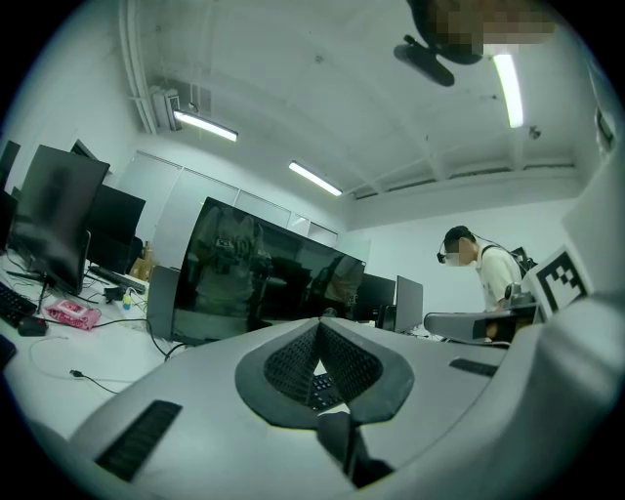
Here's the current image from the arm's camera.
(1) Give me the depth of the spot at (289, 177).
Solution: 3.19 meters
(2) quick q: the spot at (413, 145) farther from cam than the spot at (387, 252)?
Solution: No
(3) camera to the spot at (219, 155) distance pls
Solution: 2.36 meters
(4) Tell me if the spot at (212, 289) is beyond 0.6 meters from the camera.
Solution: No
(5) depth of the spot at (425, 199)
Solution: 2.57 meters
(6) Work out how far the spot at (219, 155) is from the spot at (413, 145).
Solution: 3.68 meters
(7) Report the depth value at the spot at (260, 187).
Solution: 2.85 meters
